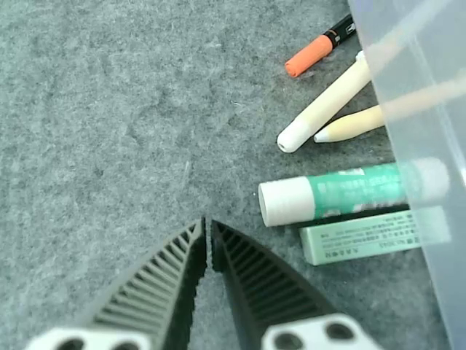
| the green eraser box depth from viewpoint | 14cm |
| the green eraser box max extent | 5cm |
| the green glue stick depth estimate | 14cm |
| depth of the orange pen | 17cm |
